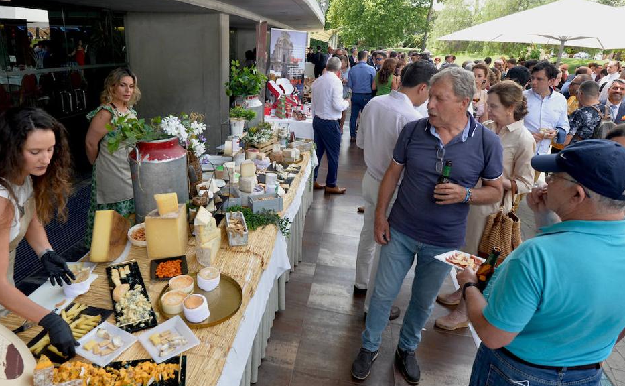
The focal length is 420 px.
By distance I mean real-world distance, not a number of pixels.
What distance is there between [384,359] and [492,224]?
50.8 inches

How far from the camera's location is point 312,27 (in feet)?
51.0

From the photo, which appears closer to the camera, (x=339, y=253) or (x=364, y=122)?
(x=364, y=122)

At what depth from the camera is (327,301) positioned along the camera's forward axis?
153 inches

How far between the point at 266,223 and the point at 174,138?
2.84ft

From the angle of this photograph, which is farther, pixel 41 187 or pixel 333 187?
pixel 333 187

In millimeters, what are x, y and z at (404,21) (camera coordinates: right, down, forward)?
(5552, -10539, 26147)

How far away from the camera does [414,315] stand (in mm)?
2992

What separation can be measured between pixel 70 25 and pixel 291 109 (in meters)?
3.89

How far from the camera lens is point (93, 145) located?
3.08 metres

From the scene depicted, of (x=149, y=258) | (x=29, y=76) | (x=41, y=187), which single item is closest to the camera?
(x=41, y=187)

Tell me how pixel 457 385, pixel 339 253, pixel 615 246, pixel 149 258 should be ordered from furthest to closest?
pixel 339 253 > pixel 457 385 > pixel 149 258 > pixel 615 246

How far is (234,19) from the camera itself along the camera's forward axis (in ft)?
32.1

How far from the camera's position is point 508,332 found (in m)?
1.64

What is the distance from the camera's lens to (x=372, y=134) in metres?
3.50

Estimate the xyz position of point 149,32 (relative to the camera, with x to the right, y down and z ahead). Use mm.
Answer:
(-2766, -2723, 6814)

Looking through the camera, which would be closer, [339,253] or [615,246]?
[615,246]

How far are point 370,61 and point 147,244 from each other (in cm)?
1167

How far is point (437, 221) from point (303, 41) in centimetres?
720

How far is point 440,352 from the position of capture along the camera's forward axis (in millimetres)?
3399

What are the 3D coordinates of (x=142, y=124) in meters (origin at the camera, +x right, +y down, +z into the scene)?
(-1.04, -0.42, 2.46)

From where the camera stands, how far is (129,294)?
79.0 inches

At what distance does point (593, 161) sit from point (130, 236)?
232 centimetres
